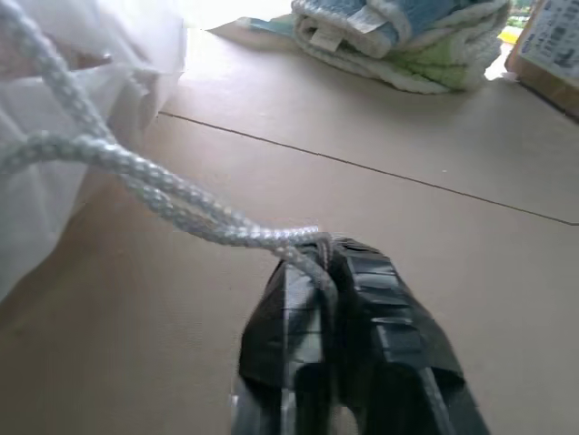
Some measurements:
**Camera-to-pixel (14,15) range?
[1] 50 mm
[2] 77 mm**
1

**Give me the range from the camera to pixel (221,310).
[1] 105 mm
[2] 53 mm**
1

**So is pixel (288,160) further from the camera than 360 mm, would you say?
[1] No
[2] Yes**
1

